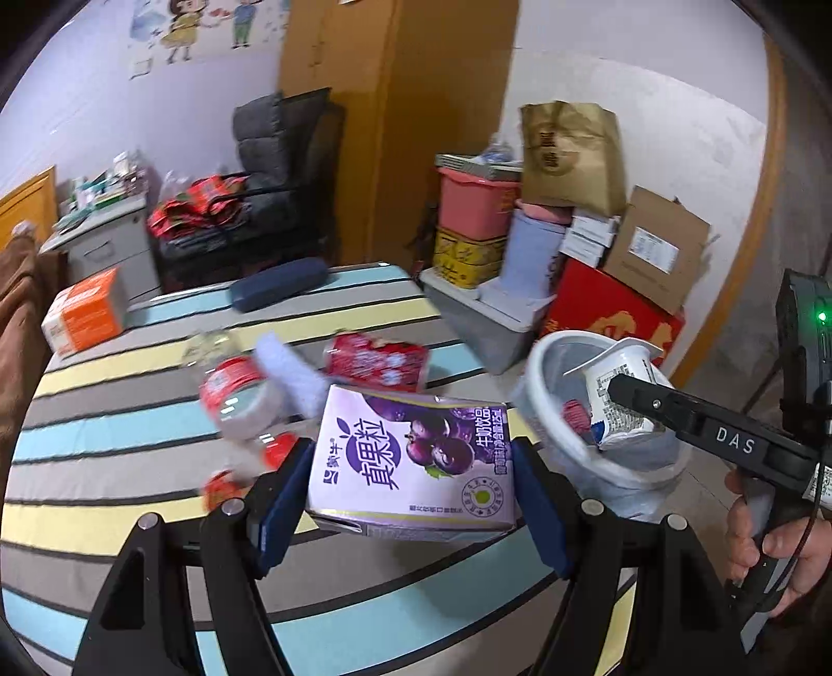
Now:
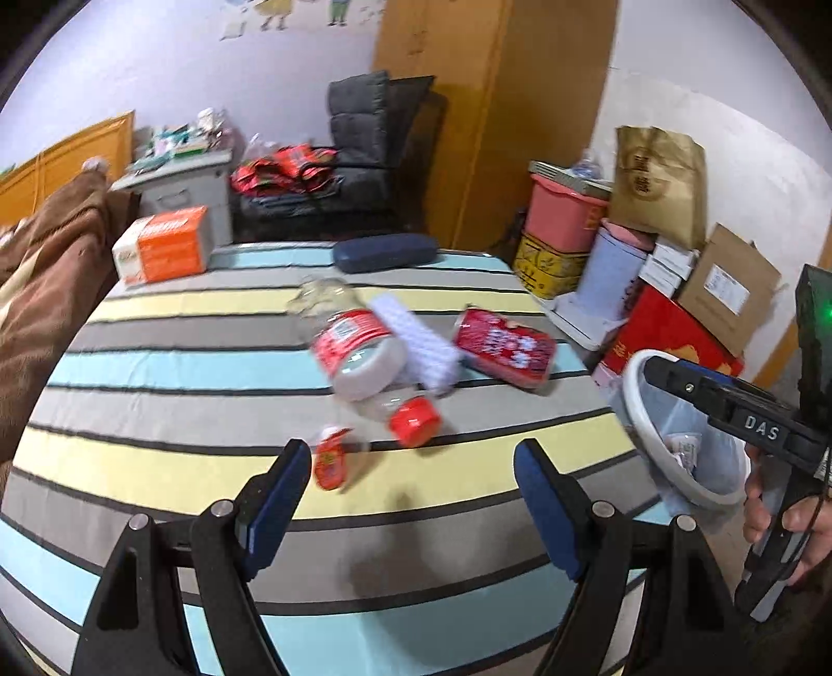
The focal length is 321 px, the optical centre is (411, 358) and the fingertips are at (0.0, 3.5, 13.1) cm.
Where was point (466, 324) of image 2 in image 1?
[336, 350]
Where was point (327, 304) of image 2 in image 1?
[217, 352]
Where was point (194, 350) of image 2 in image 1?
[119, 412]
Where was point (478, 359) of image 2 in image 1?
[352, 381]
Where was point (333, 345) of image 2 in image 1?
[210, 396]
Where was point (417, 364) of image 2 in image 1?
[295, 397]
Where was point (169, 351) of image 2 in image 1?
[100, 416]
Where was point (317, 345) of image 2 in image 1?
[202, 397]
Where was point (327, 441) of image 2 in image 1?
[212, 483]
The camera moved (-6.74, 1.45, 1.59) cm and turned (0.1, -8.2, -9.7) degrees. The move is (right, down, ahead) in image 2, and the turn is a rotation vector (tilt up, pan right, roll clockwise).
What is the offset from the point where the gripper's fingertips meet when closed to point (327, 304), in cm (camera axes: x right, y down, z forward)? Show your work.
Match in image 1: (217, 352)
Lens distortion: too large to triangulate
Depth by eye ≈ 22.6 cm
Right of the camera ≈ -6.1 cm
Down from the camera ≈ -3.9 cm
From the fingertips = (right, down, depth) - fingertips = (-6.1, -3.9, 22.6) - (0.0, 3.5, 13.1) = (-6.1, -7.4, 9.5) cm
Between the fingers? no
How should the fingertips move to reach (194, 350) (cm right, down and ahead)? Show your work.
Match in image 1: (119, 412)
Lens distortion: too large to triangulate
Depth by eye ≈ 23.8 cm
Right of the camera ≈ -19.3 cm
Down from the camera ≈ -0.7 cm
From the fingertips = (right, down, depth) - fingertips = (-19.3, -0.7, 23.8) - (0.0, 3.5, 13.1) = (-19.3, -4.2, 10.7) cm
Between the fingers? no
